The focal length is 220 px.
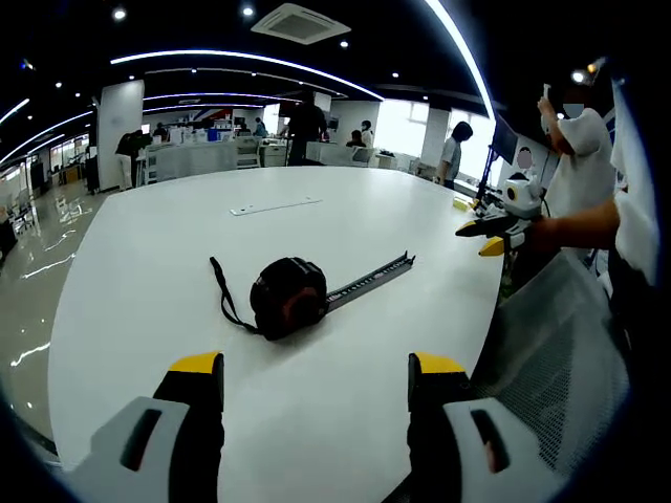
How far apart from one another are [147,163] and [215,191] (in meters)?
2.649

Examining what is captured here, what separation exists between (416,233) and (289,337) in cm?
48.4

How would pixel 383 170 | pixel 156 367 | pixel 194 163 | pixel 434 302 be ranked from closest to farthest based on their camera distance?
pixel 156 367
pixel 434 302
pixel 194 163
pixel 383 170

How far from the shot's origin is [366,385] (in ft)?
0.653

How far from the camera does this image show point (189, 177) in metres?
0.845

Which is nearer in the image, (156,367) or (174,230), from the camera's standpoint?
(156,367)

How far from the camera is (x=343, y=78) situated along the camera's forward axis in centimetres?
446.1

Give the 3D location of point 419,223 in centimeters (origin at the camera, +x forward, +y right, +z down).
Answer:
(66.8, 30.1, -10.3)

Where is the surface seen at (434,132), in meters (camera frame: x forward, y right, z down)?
(4.725, 2.872, -3.283)

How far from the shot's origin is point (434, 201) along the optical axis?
102.6 centimetres

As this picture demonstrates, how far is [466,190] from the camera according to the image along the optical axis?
2751 mm

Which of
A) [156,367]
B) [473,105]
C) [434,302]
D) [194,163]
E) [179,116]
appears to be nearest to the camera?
[156,367]

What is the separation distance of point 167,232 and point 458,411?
0.546 m

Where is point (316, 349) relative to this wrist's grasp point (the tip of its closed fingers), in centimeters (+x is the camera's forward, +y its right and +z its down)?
(11.8, -1.6, 4.8)

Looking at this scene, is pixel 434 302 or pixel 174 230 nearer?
pixel 434 302

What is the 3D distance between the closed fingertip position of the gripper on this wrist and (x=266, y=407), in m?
0.112

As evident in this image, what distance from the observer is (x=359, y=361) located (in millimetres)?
225

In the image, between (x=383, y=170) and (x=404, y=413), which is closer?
(x=404, y=413)

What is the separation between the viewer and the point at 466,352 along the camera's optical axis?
0.789 feet

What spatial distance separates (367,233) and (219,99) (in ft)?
25.397

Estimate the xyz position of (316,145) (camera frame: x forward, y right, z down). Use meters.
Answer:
(1.798, -0.098, -0.984)

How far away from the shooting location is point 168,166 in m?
0.812

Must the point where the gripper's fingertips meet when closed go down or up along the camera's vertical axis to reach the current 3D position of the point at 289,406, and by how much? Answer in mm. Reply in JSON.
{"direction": "down", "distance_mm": 82}

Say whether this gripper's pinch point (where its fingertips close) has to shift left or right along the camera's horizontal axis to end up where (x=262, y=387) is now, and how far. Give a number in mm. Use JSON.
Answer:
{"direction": "left", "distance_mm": 66}

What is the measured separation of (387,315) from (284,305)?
0.157 metres

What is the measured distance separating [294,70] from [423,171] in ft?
14.338

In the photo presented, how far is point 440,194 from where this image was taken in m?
1.283
